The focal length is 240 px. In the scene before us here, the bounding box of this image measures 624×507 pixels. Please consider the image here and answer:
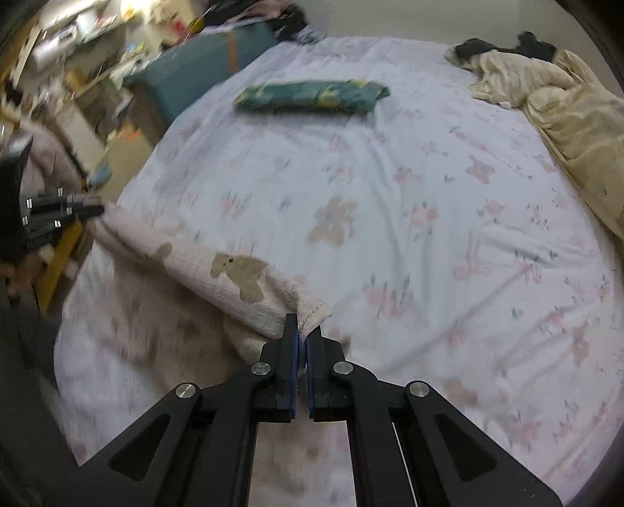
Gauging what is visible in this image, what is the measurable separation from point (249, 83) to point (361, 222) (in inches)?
24.31

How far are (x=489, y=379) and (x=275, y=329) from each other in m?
0.21

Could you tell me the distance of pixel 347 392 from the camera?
0.230 ft

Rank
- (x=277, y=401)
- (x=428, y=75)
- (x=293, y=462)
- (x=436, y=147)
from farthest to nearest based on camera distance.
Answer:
(x=428, y=75)
(x=436, y=147)
(x=293, y=462)
(x=277, y=401)

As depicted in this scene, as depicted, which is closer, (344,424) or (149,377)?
(344,424)

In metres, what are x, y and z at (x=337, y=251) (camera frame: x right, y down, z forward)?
(0.028, -0.002, 0.273)

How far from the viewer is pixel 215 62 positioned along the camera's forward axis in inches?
22.57

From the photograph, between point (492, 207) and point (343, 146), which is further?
point (343, 146)

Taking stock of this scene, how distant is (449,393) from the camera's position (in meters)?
0.17

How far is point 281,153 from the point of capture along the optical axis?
38.7cm

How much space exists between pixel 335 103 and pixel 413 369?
1.461 feet

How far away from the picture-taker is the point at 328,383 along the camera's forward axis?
0.244 feet

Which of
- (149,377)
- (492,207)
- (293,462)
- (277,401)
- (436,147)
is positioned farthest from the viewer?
(436,147)

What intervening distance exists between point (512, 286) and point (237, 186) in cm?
39.9

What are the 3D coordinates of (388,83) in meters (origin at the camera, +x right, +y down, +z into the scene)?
(0.199, -0.436, 0.494)

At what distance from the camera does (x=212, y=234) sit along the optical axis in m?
0.31

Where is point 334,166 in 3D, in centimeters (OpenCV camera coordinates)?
(3.5, -13.0, 34.8)

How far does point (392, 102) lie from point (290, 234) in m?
0.38

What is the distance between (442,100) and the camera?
1.406 feet

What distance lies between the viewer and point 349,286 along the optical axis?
25.0 cm

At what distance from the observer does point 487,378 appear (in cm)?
16.5

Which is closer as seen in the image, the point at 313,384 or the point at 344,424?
the point at 313,384

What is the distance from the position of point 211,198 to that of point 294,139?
180 mm
